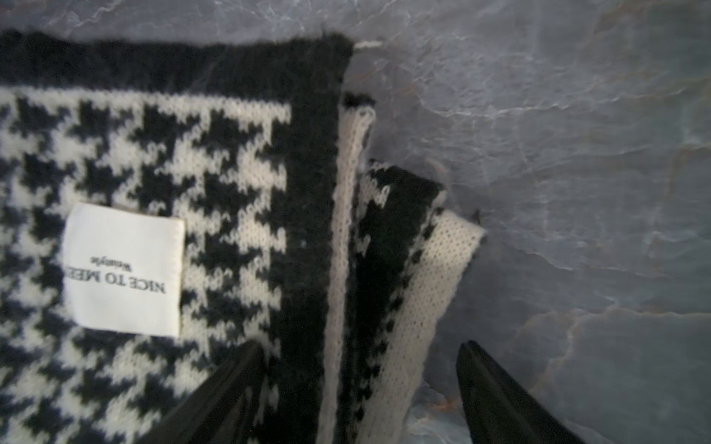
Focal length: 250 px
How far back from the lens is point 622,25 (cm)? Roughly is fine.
around 10 centimetres
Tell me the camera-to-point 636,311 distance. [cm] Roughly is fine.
around 10 centimetres
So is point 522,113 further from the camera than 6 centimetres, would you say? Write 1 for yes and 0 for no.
1
